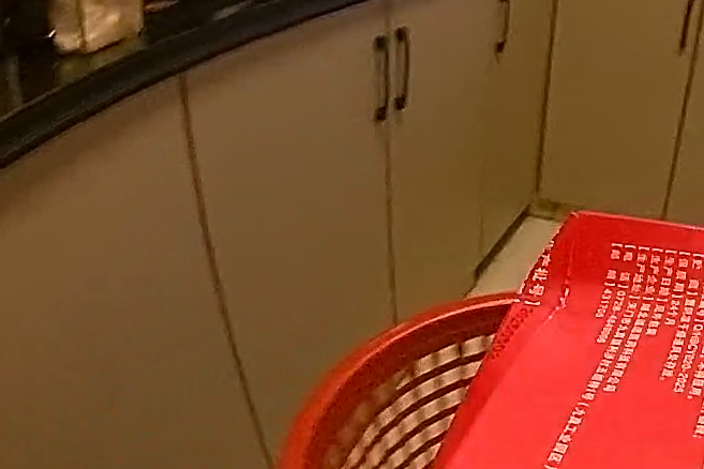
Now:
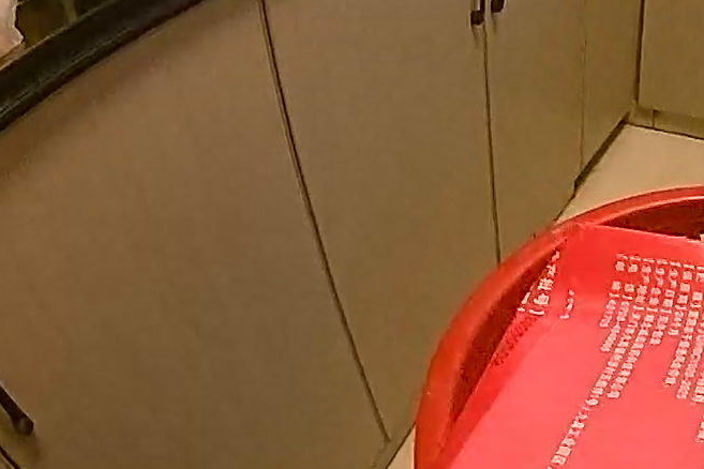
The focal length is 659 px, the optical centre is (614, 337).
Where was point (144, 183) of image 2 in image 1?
[74, 261]
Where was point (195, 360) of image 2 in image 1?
[114, 427]
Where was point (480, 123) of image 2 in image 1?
[382, 215]
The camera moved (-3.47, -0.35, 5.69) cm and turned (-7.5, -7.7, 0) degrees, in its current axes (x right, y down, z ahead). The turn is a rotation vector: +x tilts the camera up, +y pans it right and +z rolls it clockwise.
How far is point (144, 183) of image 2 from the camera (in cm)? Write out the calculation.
Same point in image 1: (74, 261)
Lens distortion: too large to triangulate
Depth by eye: about 41.0 cm
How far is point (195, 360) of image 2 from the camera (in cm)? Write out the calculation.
Same point in image 1: (114, 427)
Lens distortion: too large to triangulate
Depth by eye: about 52.0 cm
